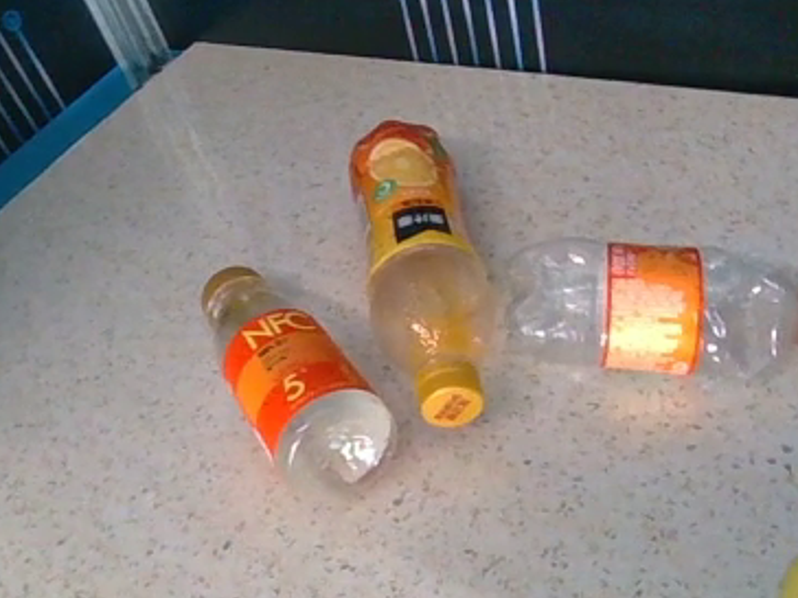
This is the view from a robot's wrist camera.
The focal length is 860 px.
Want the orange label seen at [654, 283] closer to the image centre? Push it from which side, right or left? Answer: right
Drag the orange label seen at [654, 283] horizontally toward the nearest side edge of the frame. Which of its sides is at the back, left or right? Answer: left
